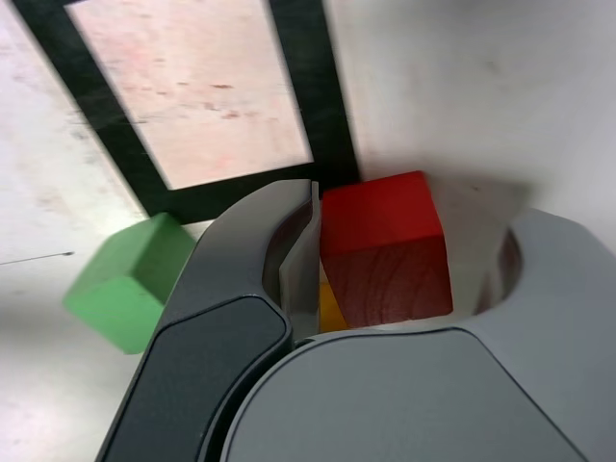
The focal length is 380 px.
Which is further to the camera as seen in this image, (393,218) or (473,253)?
(473,253)

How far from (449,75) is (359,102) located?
3.0cm

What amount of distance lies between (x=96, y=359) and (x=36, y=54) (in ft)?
0.637

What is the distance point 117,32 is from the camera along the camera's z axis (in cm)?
12.0

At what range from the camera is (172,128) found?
0.456 ft

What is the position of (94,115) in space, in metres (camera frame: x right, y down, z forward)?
(-0.078, -0.043, 0.138)

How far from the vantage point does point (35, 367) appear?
0.259 meters

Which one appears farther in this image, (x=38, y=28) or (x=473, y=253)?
(x=473, y=253)

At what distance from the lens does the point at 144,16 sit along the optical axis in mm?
116

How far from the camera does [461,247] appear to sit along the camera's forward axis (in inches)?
6.46

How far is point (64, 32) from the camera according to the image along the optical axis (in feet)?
0.396

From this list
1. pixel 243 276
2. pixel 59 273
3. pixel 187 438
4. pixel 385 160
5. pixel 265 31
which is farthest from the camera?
pixel 59 273

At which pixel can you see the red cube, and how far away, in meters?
(385, 249), 0.120 meters

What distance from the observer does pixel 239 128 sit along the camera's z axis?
0.137 m

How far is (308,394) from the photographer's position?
0.056 metres

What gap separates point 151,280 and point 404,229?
9.6 cm

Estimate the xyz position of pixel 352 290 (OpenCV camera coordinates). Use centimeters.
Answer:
(1.7, 2.1, 13.1)
